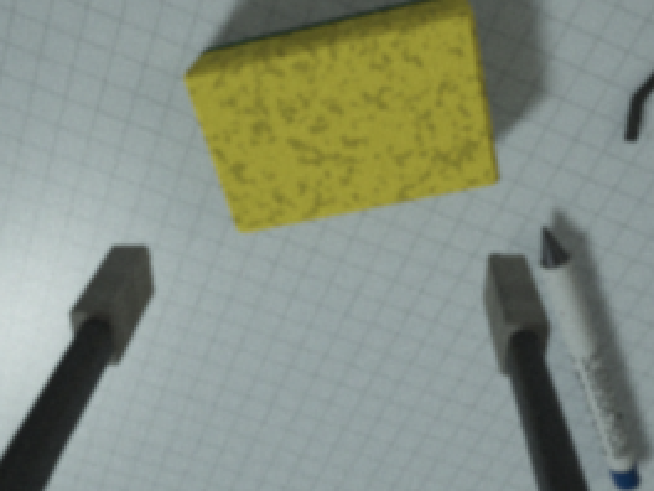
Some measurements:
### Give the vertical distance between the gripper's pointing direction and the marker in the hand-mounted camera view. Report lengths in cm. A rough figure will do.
Down: 9 centimeters

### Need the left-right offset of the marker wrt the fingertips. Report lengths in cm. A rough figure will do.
Right: 10 centimeters

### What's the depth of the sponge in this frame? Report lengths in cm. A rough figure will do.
Roughly 23 centimeters

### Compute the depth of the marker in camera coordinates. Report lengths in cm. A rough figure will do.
Roughly 29 centimeters

